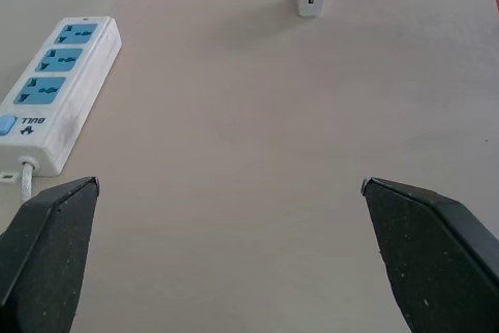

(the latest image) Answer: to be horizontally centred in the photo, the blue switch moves right.
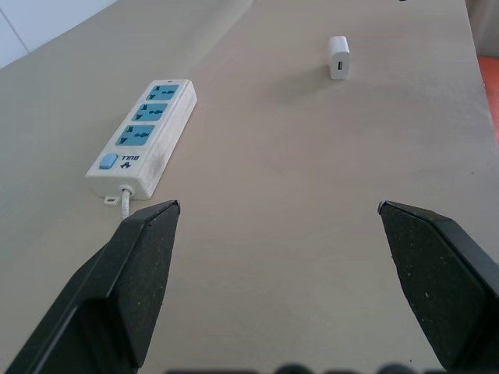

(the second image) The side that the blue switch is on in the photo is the left.
